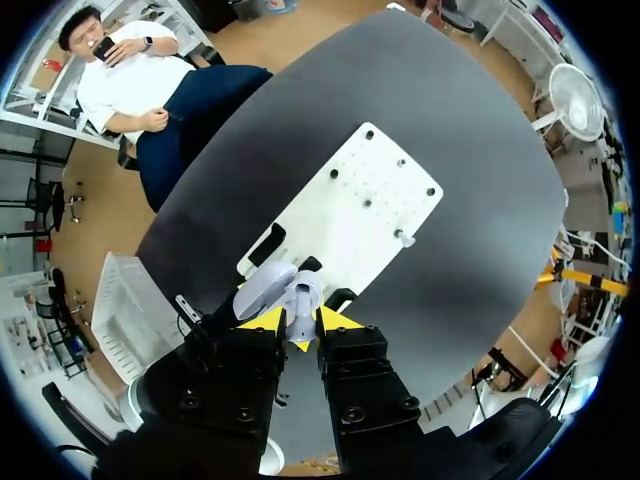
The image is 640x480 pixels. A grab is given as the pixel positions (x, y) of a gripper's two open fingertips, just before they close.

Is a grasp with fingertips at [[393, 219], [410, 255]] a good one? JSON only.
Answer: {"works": true}

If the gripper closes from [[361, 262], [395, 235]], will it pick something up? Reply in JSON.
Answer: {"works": false, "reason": "finger_hits_object"}

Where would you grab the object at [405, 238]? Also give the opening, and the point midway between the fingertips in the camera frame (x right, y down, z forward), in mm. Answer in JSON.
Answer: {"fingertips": [[390, 245], [411, 229]], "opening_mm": 37, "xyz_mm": [126, 6, 269]}

